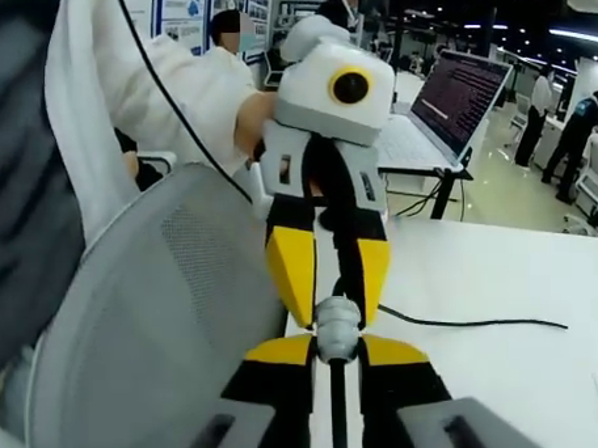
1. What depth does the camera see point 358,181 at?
0.171 meters.
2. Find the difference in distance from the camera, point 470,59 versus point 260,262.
0.065 meters.
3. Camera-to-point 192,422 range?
0.050 meters.
